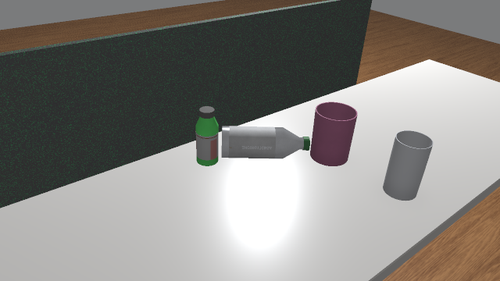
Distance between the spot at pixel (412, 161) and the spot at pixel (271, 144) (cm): 27.7 cm
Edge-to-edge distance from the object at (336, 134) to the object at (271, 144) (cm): 0.8 cm
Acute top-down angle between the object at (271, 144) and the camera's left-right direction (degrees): 2 degrees
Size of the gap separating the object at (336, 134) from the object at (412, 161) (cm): 9.4 cm
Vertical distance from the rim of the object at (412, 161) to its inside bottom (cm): 11.4 cm
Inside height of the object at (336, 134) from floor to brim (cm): 10.4 cm
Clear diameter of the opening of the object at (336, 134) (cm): 8.3 cm
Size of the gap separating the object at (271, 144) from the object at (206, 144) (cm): 0.7 cm
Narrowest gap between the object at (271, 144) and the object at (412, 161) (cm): 16.5 cm
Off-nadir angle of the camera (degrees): 59 degrees
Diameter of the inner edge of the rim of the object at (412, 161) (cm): 6.4 cm
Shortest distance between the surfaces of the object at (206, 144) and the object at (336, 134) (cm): 20.5 cm
